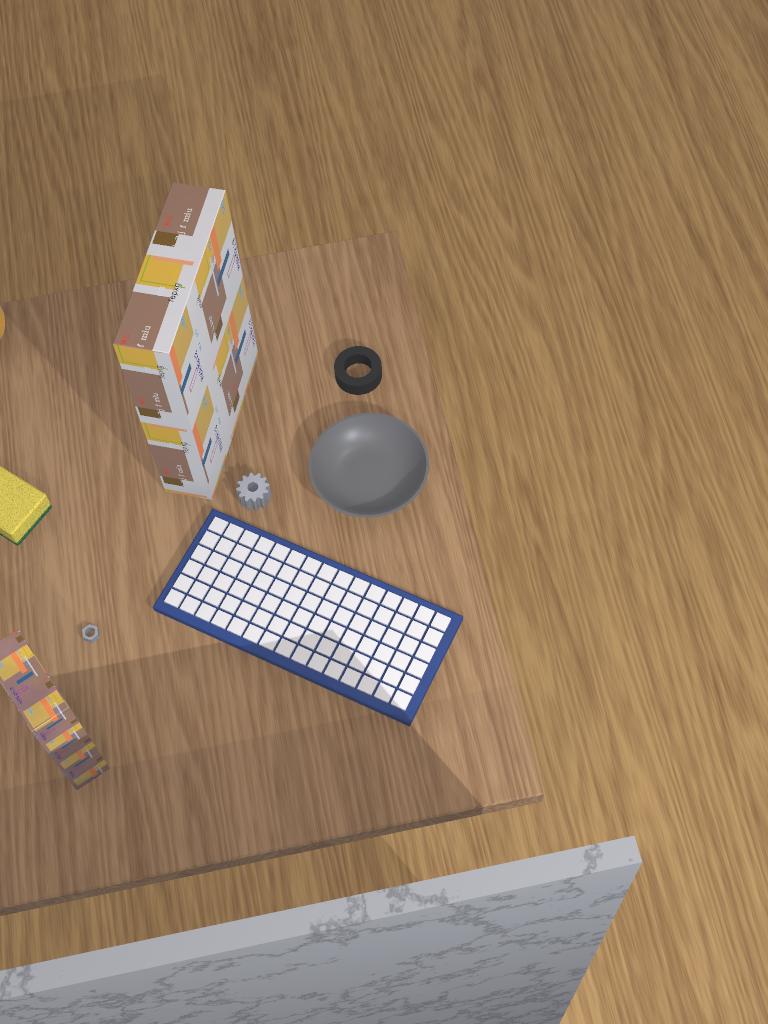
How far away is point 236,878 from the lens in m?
2.06

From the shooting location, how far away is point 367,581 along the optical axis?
4.945 ft

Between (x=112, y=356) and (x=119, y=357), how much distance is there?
332 mm

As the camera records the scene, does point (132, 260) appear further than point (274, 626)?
Yes

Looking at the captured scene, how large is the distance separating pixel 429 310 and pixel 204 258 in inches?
45.84

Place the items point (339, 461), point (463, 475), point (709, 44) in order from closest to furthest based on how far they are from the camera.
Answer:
point (339, 461) → point (463, 475) → point (709, 44)

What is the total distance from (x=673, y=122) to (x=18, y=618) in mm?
1726

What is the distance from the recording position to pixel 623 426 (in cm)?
238.5

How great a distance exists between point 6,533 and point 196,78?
1520mm

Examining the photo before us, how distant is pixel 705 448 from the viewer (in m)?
2.36

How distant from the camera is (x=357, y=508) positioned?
155.3cm

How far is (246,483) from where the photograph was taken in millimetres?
1557

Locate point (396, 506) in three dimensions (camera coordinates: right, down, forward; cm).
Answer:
(1.4, -0.6, 154.3)

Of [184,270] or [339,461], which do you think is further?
[339,461]

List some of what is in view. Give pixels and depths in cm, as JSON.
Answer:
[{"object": "bowl", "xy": [368, 465], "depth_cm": 158.4}]

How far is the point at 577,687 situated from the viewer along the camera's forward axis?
217.3 centimetres

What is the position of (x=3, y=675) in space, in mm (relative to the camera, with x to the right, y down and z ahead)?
(-346, 149, 1293)

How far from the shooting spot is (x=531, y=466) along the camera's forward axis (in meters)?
2.36
